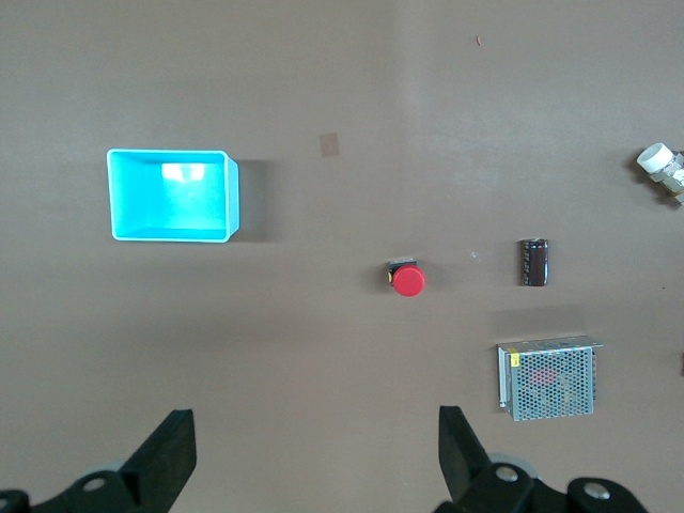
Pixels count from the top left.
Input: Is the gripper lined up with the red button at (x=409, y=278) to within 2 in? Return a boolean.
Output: False
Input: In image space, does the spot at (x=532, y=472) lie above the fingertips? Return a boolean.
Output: False.
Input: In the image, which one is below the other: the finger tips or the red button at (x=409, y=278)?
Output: The finger tips.
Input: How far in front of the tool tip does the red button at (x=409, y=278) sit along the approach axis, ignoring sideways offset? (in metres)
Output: Approx. 0.340 m.
